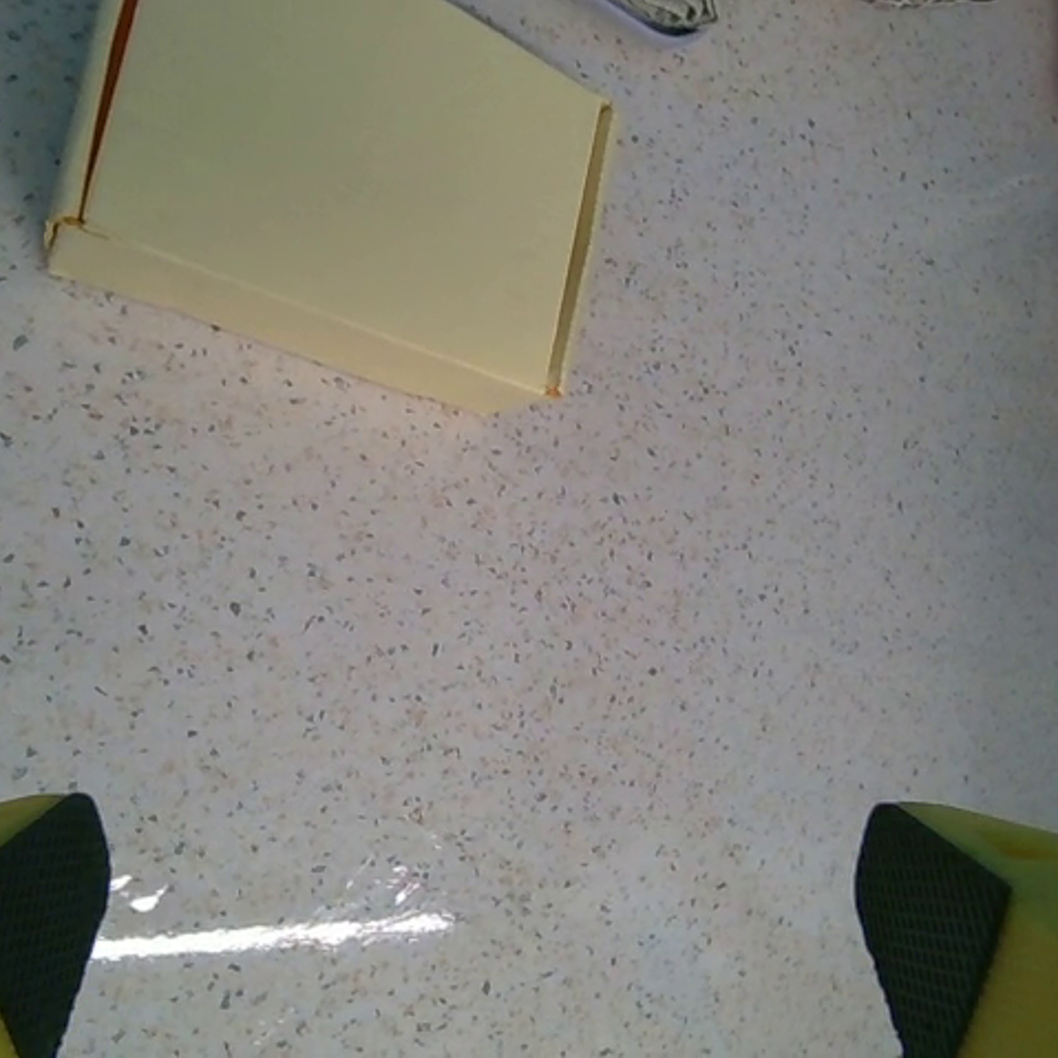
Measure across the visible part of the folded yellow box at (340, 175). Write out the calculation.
True size ≈ 15.2 cm
Edges: (75, 111), (590, 237)
Size in pixels = √((590 - 75)² + (237 - 111)²) = 530 px
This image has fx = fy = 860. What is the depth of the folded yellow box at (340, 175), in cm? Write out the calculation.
Depth = focal length · true size / size in pixels = 860 · 15.2 / 530 = 24.7 cm
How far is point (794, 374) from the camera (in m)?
0.394
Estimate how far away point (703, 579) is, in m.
0.370
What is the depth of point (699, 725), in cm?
37.1
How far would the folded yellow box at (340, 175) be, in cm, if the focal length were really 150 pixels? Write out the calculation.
Depth = focal length · true size / size in pixels = 150 · 15.2 / 530 = 4.3 cm
